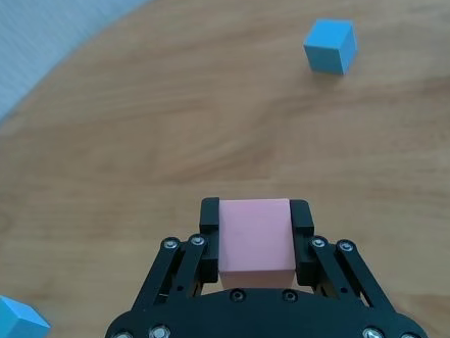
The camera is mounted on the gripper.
Q: Edge to edge, how wide is the light blue cube at pixel (x=331, y=43)? Round it.
A: 4 centimeters.
Q: Which is nearer to the camera, would you say: the pale pink block or the light blue cube at pixel (x=331, y=43)?
A: The pale pink block.
Q: Distance, the pale pink block at pixel (x=256, y=240) to the light blue cube at pixel (x=331, y=43)? Round it.
A: 20 centimeters.
